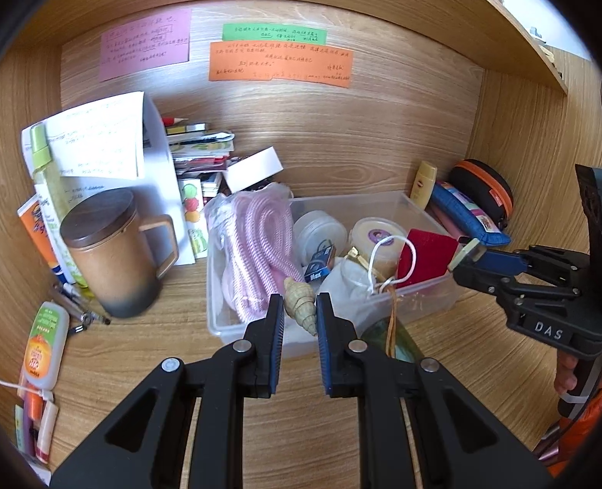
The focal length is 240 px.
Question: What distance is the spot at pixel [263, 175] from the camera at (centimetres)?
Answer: 28.4 cm

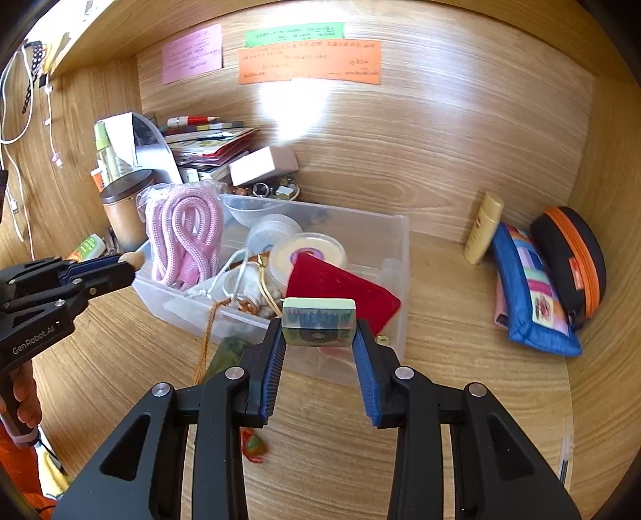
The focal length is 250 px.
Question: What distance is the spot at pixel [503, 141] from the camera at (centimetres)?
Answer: 22.4 cm

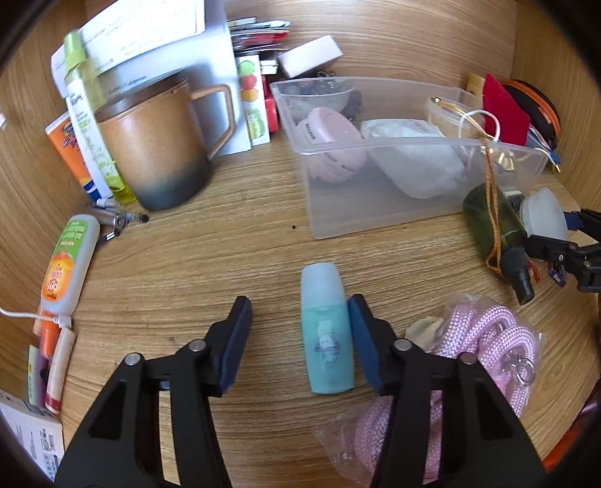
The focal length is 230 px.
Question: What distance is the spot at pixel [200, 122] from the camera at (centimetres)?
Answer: 19.2 cm

